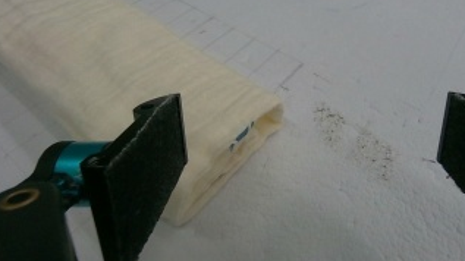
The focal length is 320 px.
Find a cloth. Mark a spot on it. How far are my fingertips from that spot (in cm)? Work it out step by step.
Where the fingertips would meet: at (303, 116), depth ≈ 11.2 cm
Cloth: at (94, 57), depth ≈ 17.2 cm
Forward = object depth − fingertip depth = 17.2 − 11.2 = 6.0 cm
Right of the fingertips ≈ -10.8 cm
Down from the fingertips ≈ -2.8 cm
Total distance = √(forward² + right² + down²) = √(6.0² + (-10.8)² + (-2.8)²) = 12.7 cm
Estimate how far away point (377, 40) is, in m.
0.221
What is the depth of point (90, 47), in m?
0.176
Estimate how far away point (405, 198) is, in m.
0.147
